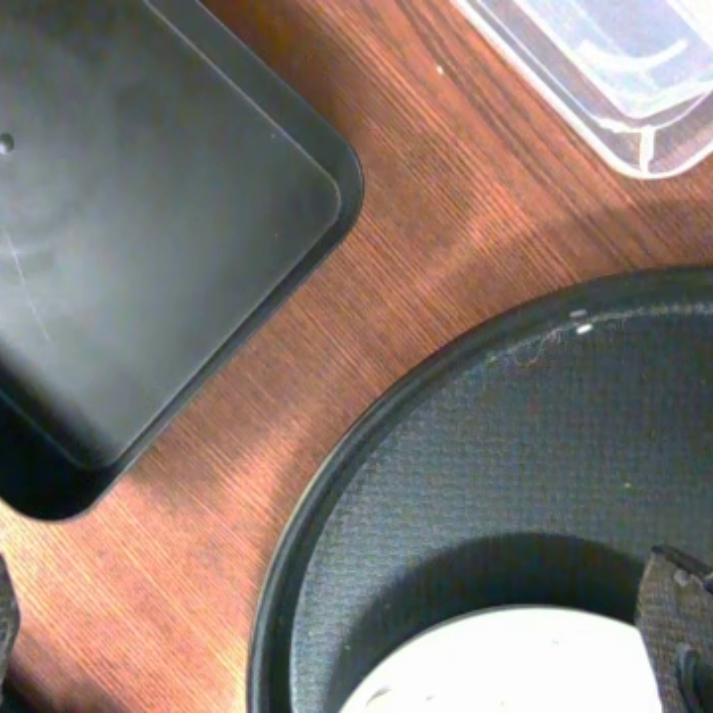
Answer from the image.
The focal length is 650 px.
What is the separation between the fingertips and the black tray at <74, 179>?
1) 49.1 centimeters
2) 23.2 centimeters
2
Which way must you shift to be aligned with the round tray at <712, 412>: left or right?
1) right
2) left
1
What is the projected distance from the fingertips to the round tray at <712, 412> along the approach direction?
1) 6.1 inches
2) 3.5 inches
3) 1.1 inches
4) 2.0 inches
1
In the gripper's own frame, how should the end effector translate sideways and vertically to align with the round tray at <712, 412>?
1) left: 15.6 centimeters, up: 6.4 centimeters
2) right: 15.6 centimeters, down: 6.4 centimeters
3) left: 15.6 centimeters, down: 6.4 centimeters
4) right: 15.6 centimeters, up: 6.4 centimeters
2
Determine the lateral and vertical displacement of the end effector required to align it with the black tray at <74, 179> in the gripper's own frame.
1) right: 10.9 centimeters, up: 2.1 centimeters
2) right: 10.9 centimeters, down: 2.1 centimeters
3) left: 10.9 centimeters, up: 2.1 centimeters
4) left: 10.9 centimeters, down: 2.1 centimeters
3
